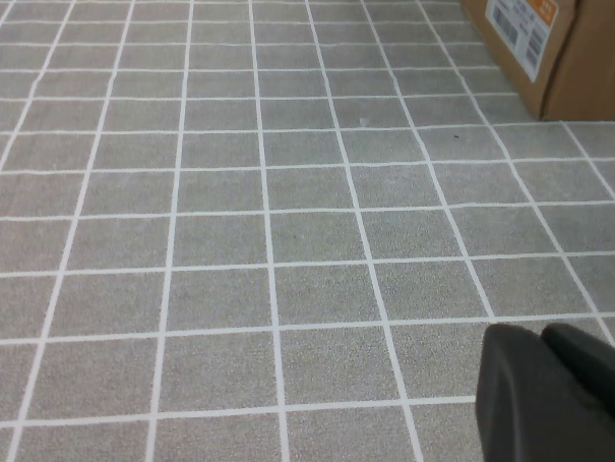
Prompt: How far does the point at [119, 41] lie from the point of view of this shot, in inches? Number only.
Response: 18.3

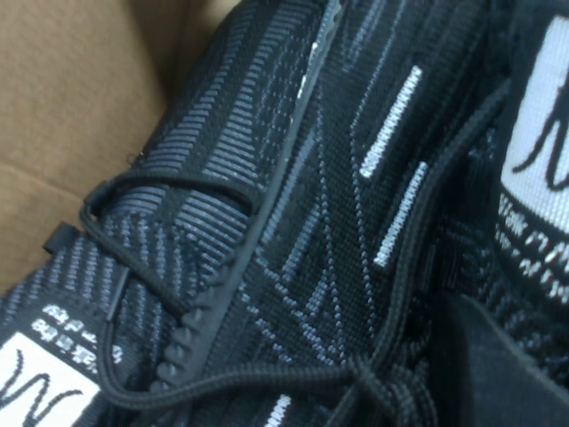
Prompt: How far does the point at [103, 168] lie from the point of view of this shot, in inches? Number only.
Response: 8.7

